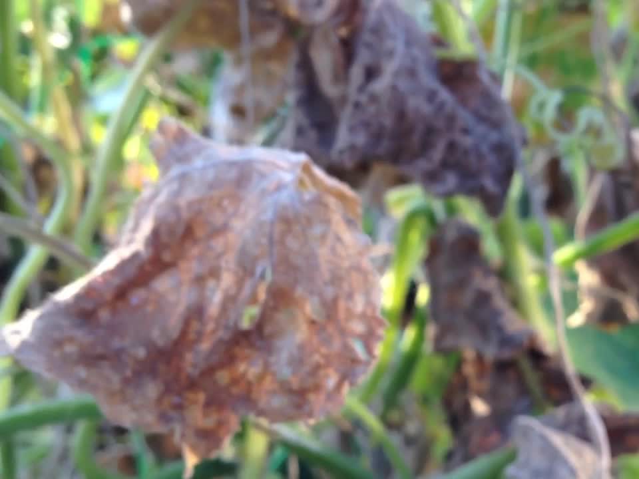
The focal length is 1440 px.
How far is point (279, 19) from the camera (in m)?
0.49
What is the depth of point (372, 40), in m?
0.49
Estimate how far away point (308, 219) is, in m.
0.40
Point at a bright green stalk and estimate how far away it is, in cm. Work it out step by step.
Position in the image: (399, 289)
Edge pixels: (368, 403), (423, 203)
Span in the image = sqrt((423 - 368)^2 + (403 - 203)^2) = 207 px
True span ≈ 8.4 cm
Distance from the camera = focal length * true span / span in the image = 1440 * 8.4 / 207 = 58.4 cm
